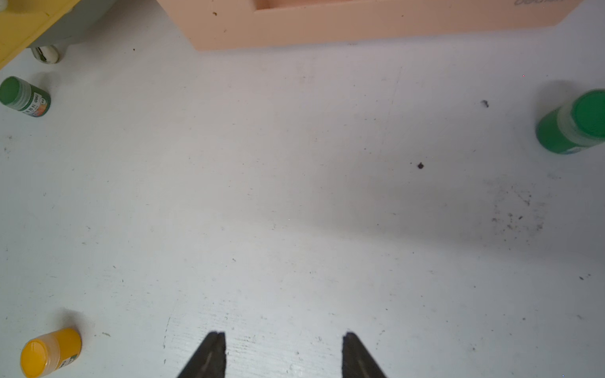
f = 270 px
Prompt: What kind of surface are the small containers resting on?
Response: A scuffed, whitish flat surface.

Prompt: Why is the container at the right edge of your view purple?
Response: It isn't purple; it's green.

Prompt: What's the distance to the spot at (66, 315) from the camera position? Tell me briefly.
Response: I'd estimate 254 mm.

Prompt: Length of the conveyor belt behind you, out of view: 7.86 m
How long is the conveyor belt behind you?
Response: The conveyor belt behind me is 7.86 m long.

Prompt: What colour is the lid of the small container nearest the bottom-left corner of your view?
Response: Orange-yellow.

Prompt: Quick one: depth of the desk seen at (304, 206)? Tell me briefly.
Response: Approximately 243 mm.

